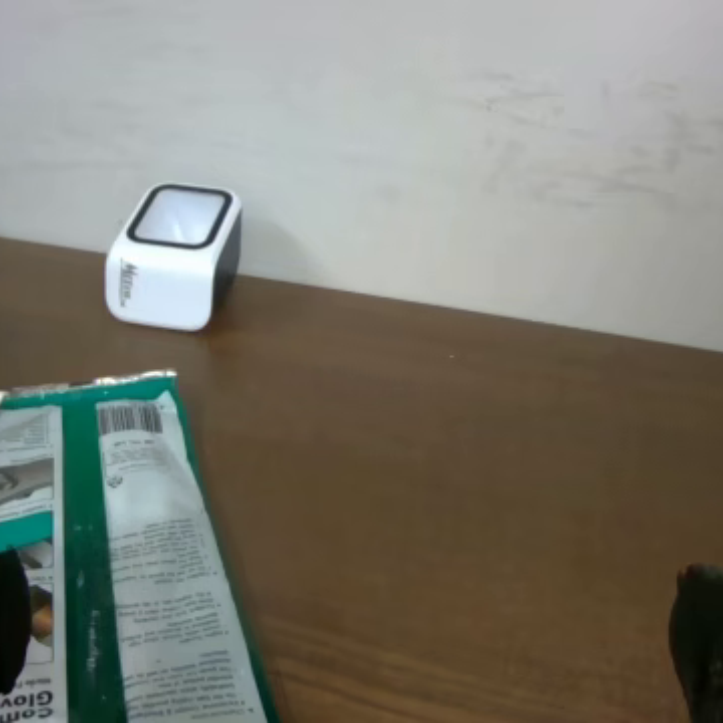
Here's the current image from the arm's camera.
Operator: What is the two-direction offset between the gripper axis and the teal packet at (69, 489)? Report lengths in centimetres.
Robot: You'd move 13.9 centimetres to the left and 13.1 centimetres down.
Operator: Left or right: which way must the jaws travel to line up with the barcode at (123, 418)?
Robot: Easy: left.
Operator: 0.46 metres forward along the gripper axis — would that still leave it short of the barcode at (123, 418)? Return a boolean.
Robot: false
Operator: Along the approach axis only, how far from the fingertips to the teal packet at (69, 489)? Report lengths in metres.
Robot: 0.208 metres or so.
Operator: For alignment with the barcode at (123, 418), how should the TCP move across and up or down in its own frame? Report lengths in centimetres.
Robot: In the gripper frame, pointing the fingers straight at the barcode at (123, 418) calls for a shift of 13.1 centimetres to the left and 12.7 centimetres down.
